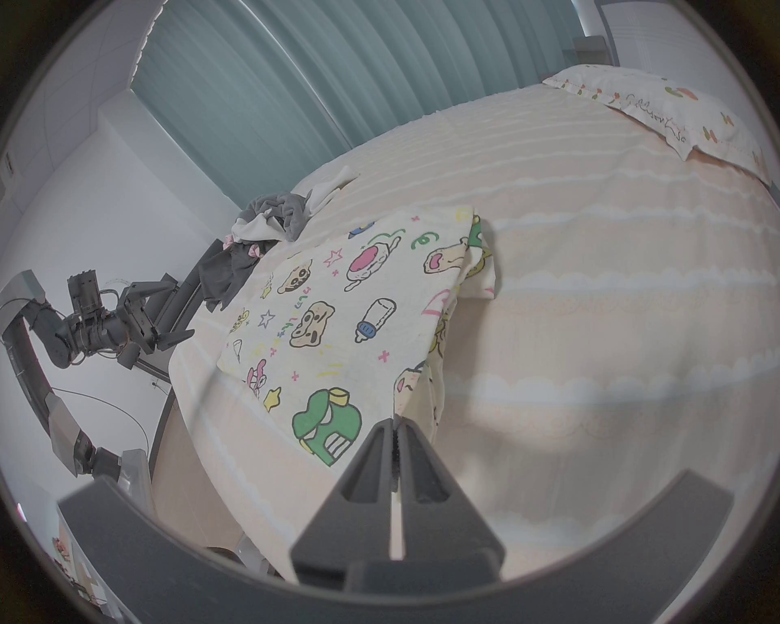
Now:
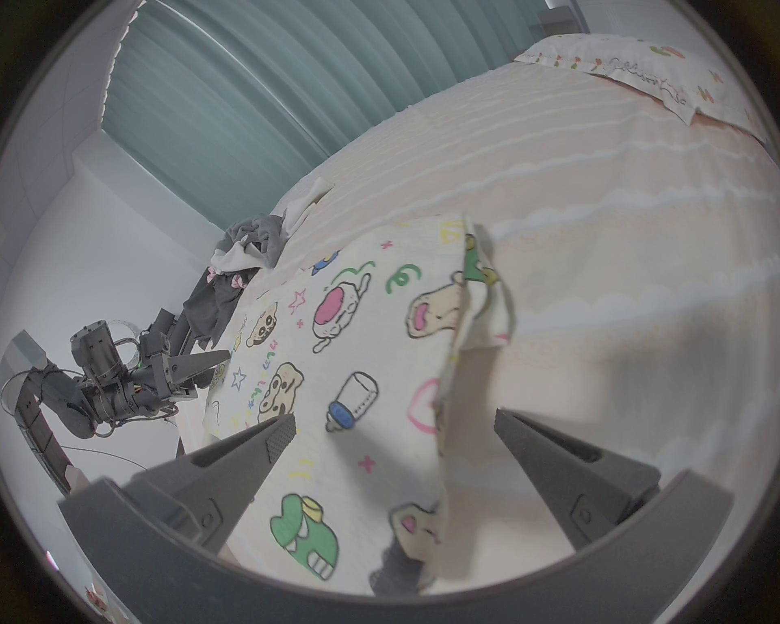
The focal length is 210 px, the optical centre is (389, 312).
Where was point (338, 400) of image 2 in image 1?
[364, 320]
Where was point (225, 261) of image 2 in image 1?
[246, 229]
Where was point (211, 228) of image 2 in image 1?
[225, 200]
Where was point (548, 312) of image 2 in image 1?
[525, 279]
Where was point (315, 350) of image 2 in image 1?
[346, 289]
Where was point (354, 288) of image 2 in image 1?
[386, 246]
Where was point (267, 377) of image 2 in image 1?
[299, 313]
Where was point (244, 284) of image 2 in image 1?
[261, 254]
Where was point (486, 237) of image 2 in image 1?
[488, 229]
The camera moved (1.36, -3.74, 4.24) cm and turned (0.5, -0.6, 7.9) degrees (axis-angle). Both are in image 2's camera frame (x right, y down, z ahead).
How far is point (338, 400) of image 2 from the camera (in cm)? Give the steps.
Match in image 1: (364, 320)
Lens distortion: small
Without the rotation = (364, 320) rotated by (-0.5, 0.6, -7.9) degrees = (368, 325)
Parallax in y = 325 - 400 = -75 px
Pixels from centre = 325 - 312 = 13 px
Depth = (focal length * move down - pixels from centre * move ahead) / parallax = (210 * (-3.74) - 13 * 4.24) / (-75) = (-785.4 - 55.12) / (-75) = -840.52 / (-75) = 11.2 cm
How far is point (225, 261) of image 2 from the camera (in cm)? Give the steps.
Match in image 1: (246, 229)
Lens distortion: too large to triangulate
Depth by eye: about 48.1 cm
